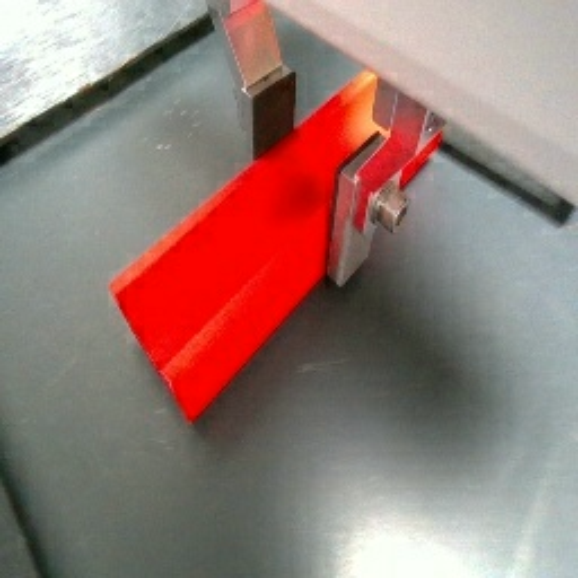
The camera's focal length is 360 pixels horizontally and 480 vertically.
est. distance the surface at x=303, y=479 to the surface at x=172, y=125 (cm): 15.8
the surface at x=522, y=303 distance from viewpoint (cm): 14.1
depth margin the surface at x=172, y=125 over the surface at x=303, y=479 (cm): 8.5
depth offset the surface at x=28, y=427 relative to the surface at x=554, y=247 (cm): -3.4
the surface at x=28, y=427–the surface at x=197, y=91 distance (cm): 15.9
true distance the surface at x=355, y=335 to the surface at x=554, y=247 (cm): 9.7
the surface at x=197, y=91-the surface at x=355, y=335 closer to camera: surface at x=355, y=335
